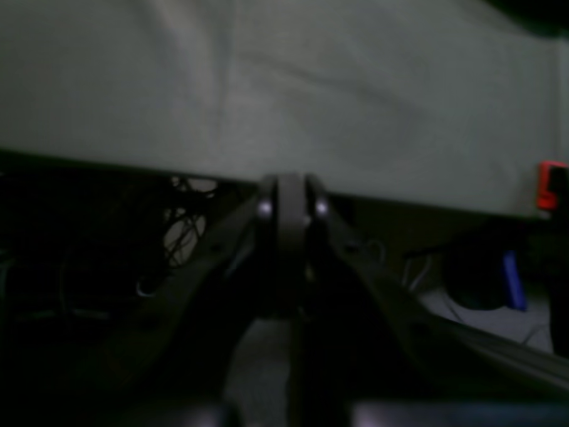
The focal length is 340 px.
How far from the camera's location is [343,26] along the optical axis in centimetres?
23.7

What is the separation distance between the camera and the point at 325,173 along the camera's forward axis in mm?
227

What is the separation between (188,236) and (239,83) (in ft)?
2.387

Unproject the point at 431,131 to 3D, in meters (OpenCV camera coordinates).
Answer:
(0.103, -0.057, 0.238)

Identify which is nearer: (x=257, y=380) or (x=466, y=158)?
(x=466, y=158)

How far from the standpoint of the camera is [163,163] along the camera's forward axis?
0.702 ft

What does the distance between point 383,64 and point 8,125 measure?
0.245m

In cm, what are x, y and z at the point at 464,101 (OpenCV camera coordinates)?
(12.9, -8.0, 24.4)

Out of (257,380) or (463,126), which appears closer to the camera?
(463,126)

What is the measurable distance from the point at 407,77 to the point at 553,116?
0.118 m

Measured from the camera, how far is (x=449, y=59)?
24.6 cm

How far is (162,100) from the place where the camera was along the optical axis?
0.217 m

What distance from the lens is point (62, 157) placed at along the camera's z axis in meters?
0.208

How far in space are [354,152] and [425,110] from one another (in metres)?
0.061

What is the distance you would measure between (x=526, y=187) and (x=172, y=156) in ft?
0.814

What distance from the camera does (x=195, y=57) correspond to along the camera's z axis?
0.728 feet

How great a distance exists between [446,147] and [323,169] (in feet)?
0.294

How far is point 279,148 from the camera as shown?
0.738 ft

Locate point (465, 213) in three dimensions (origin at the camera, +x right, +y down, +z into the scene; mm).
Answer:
(128, 0, 240)

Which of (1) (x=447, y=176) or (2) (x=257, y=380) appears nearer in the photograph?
(1) (x=447, y=176)

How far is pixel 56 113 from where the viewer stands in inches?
8.25
